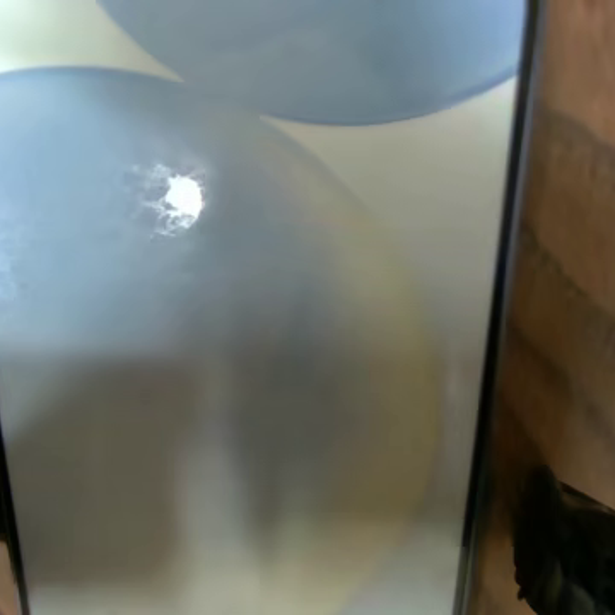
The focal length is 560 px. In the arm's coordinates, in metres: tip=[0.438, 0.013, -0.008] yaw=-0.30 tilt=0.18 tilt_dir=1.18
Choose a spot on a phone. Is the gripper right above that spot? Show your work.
Phone: at (234, 161)
Going straight down, the gripper lands at: (255, 504)
Gap right in the picture ≈ -0.003 m
Gap up in the picture ≈ 0.058 m
Picture right, in the arm's axes = (cos(yaw), sin(yaw)) = (cos(-0.30), sin(-0.30)) = (0.955, -0.296)
Picture up, in the arm's axes = (-sin(yaw), cos(yaw)) = (0.296, 0.955)
Move = gap right · picture right + gap up · picture up = -0.003 · (0.955, -0.296) + 0.058 · (0.296, 0.955) = (0.014, 0.056) m
New position = tip + move = (0.438, 0.013) + (0.014, 0.056) = (0.452, 0.069) m
Length of the move = √(0.014² + 0.056²) = 0.058 m
Lined up (within 0.02 m)? 0.058 ≥ 0.02, so no
